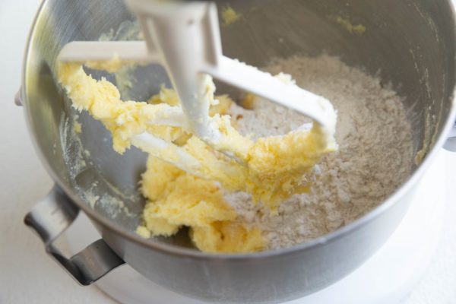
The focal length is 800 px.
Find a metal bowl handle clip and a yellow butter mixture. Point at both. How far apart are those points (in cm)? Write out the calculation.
Metal bowl handle clip: at (55, 225), depth ≈ 37.6 cm
Yellow butter mixture: at (201, 163), depth ≈ 46.5 cm
Gap across the image ≈ 7.1 cm
Depth gap = 46.5 − 37.6 = 8.9 cm
Distance = √(gap across the image² + depth gap²) = √(7.1² + 8.9²) = 11.4 cm
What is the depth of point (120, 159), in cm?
49.6
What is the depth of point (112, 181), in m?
0.48
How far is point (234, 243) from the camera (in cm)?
46.8
